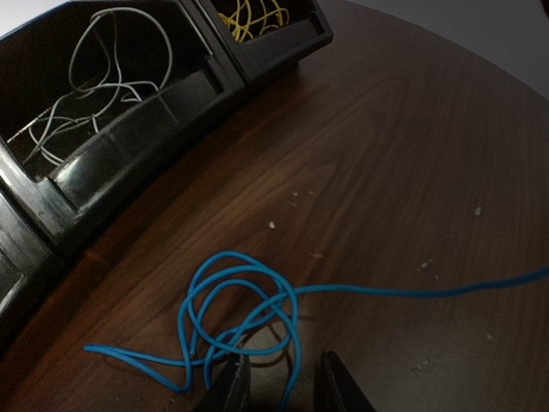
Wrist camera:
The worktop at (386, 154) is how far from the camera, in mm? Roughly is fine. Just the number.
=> 168
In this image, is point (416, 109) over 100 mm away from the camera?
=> yes
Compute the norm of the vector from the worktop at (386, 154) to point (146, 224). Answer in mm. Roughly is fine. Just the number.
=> 142
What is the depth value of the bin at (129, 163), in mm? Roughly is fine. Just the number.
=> 104
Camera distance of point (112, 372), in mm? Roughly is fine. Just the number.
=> 89
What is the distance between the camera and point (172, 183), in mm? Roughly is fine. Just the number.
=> 143
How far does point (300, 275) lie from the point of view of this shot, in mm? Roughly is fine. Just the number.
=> 120
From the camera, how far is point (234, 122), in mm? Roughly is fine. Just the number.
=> 174
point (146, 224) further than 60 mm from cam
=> yes
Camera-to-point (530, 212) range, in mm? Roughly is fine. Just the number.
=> 154
